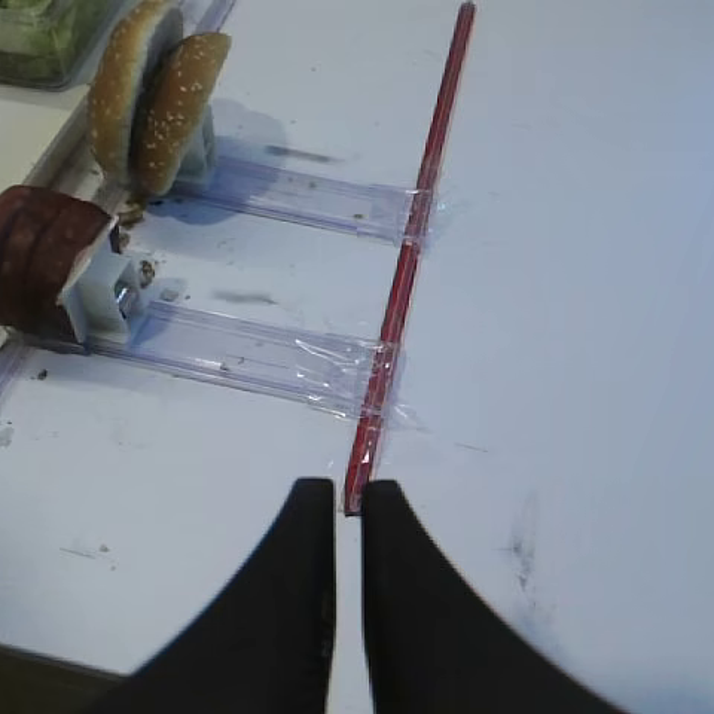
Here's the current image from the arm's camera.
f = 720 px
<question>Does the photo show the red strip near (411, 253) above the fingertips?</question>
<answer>yes</answer>
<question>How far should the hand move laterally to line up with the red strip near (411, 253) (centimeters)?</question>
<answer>3.4 cm right</answer>
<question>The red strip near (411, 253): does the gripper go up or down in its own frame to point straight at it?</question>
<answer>down</answer>
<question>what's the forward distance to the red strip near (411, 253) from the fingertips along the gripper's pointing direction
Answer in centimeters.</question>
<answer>25.3 cm</answer>
